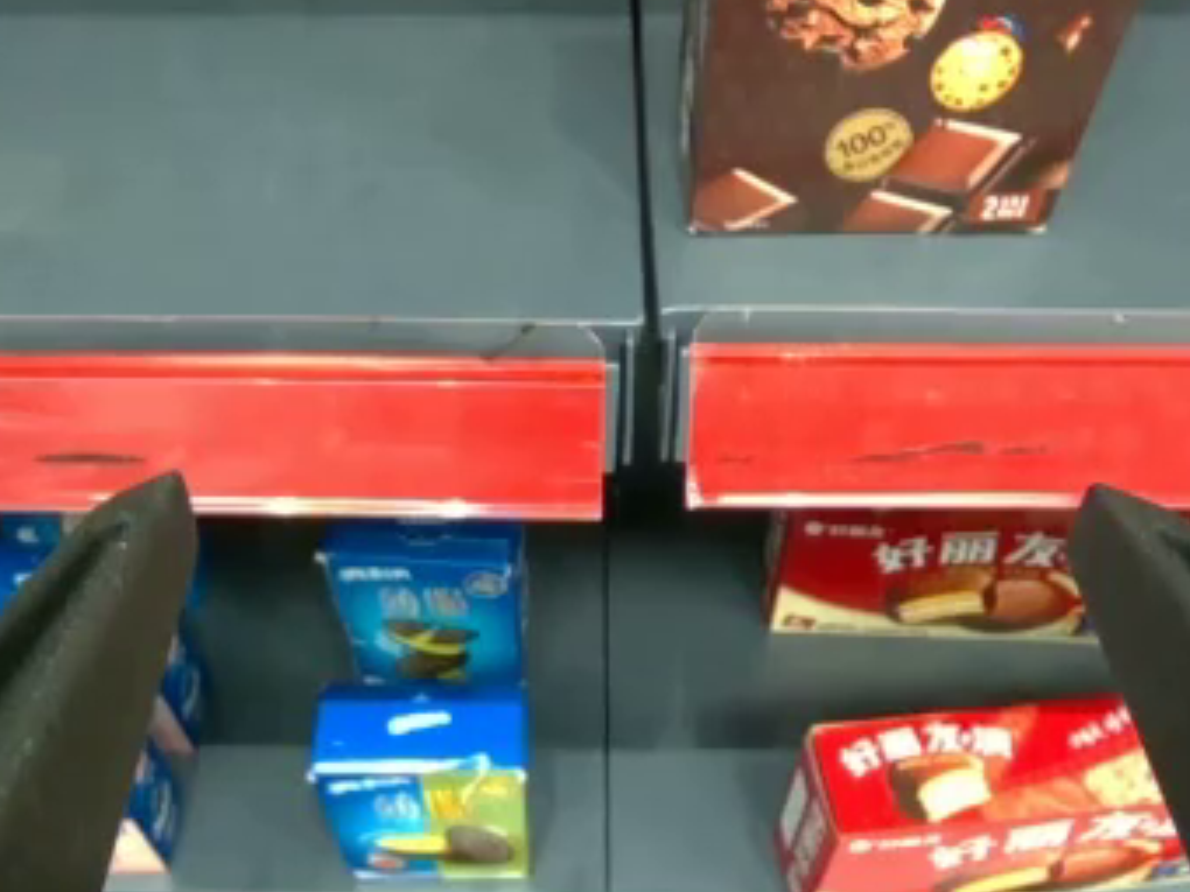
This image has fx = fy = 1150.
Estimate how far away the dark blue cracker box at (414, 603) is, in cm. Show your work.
Actual span ≈ 9.3 cm
Opposite edges: (337, 603), (523, 603)
Apparent span = 523 - 337 = 186 px
Distance from the camera = focal length × actual span / apparent span = 1150 × 9.3 / 186 = 57.5 cm
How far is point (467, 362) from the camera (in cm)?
26.6
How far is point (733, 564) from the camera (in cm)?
68.9
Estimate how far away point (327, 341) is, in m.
0.271
